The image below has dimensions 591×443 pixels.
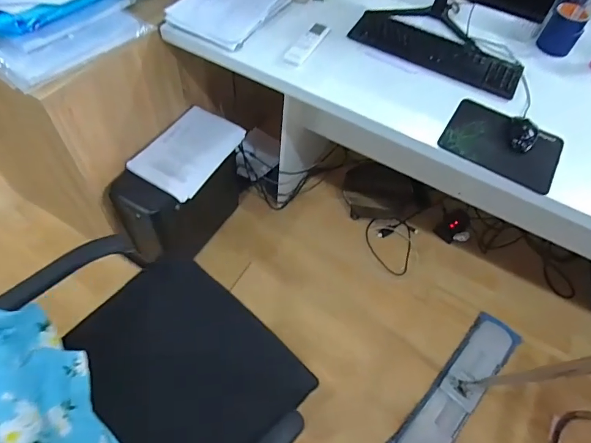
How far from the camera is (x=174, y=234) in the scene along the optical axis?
1.171 metres

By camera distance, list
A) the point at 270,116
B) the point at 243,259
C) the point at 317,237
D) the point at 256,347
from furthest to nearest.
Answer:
the point at 270,116 > the point at 317,237 > the point at 243,259 > the point at 256,347

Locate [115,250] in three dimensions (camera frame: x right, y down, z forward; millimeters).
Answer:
(-385, 62, 859)

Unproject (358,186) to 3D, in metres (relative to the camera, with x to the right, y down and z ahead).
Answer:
(0.259, -0.145, 1.656)

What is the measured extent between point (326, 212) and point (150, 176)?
713mm

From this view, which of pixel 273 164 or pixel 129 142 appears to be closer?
pixel 129 142

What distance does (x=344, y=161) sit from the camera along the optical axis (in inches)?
65.52

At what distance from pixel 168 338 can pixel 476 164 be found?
29.47 inches

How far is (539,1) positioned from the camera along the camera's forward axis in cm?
98.1

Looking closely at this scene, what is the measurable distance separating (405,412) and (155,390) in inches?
31.12

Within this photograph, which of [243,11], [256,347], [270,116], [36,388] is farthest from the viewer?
[270,116]

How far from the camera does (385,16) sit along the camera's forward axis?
3.544ft

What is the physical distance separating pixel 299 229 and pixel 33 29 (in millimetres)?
1009

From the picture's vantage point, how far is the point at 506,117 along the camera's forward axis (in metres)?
0.912

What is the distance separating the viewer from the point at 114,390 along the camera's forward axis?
0.801 m

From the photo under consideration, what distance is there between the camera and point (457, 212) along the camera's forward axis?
1578 mm

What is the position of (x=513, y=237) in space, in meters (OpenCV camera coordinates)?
(0.865, 0.062, 1.588)

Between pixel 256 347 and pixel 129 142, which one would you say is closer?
pixel 256 347

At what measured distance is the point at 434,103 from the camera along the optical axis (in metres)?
0.942

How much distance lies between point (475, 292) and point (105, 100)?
1.396 m

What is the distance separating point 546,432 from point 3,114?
5.901 ft

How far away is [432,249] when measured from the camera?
1518 mm

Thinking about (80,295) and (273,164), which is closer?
(80,295)
